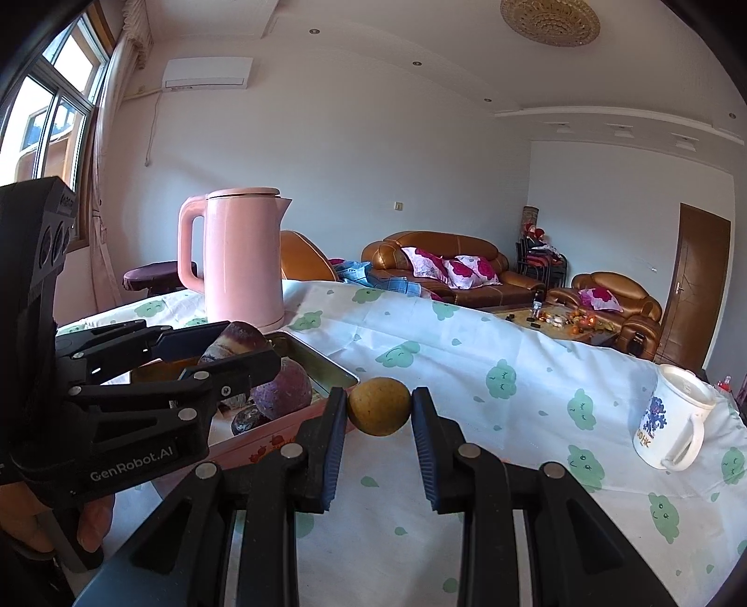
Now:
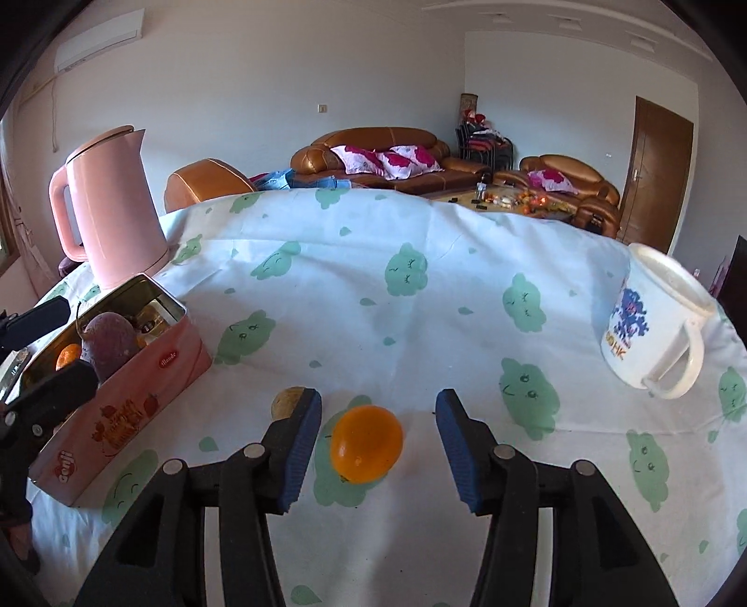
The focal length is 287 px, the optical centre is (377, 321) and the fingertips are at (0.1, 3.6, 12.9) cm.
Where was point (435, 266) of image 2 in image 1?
[521, 379]
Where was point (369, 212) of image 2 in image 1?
[475, 329]
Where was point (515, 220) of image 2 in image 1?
[580, 347]
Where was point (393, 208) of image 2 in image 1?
[494, 329]
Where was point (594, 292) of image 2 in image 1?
[631, 403]
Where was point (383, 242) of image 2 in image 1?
[485, 355]
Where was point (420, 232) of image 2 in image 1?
[513, 352]
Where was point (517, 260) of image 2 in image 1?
[580, 378]
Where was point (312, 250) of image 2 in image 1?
[429, 351]
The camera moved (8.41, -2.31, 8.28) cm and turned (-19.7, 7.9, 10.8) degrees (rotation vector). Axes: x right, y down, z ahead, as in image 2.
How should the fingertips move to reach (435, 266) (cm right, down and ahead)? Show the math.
Match in image 1: (521, 379)
Lens distortion: too large to triangulate
Depth ≈ 28.4 cm
Right of the camera ≈ 5.9 cm
Down from the camera ≈ -5.6 cm
Offset = (right, down, depth) - fingertips = (5.9, -5.6, 28.4) - (0.1, 3.6, 12.9) = (5.8, -9.2, 15.5) cm
Is that point where the fingertips would close? no
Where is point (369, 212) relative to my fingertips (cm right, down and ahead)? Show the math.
Match in image 1: (475, 329)
Lens distortion: too large to triangulate
Depth ≈ 30.8 cm
Right of the camera ≈ -0.9 cm
Down from the camera ≈ -12.4 cm
Offset = (right, down, depth) - fingertips = (-0.9, -12.4, 30.8) - (0.1, 3.6, 12.9) = (-1.0, -16.0, 17.9) cm
Is that point where the fingertips would close? no
